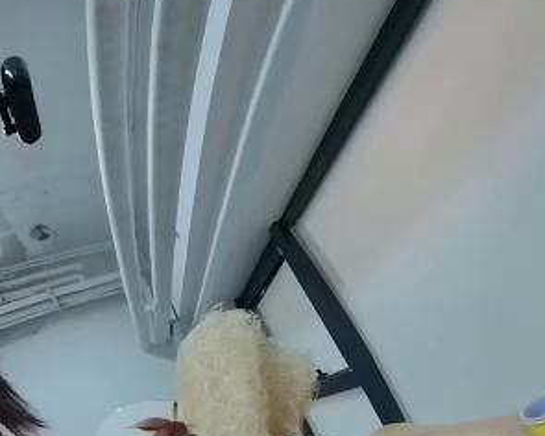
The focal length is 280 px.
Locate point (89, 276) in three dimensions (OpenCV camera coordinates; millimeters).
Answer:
(-1986, 540, 2625)

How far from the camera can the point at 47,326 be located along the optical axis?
7.578 ft

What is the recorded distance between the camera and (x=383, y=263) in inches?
43.27

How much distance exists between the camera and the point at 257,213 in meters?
1.470

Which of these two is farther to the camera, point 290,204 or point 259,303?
point 259,303

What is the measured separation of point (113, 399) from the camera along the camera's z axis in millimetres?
1994

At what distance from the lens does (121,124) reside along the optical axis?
0.916 metres

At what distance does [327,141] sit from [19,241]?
9.241 feet

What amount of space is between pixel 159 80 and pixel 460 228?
1.050 metres

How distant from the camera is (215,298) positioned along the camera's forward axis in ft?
6.783

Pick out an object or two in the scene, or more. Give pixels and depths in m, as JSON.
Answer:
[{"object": "scrubber", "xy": [239, 425], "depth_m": 0.081}]

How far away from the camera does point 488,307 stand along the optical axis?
75.5 cm

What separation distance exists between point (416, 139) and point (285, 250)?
84.0 centimetres

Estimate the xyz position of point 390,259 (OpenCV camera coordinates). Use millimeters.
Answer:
(465, 146, 1068)

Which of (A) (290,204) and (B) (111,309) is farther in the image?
(B) (111,309)

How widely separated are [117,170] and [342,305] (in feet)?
3.861

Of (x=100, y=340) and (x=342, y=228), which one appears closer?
(x=342, y=228)

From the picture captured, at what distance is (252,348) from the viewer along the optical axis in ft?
0.335
